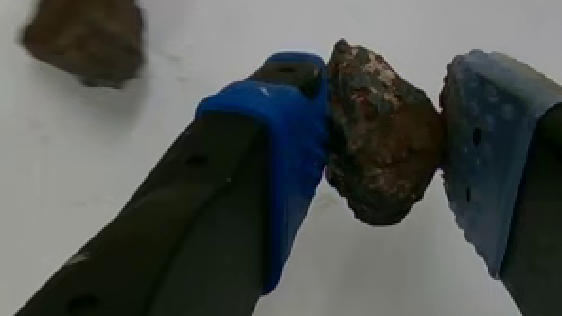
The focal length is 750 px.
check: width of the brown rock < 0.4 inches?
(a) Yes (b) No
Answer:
b
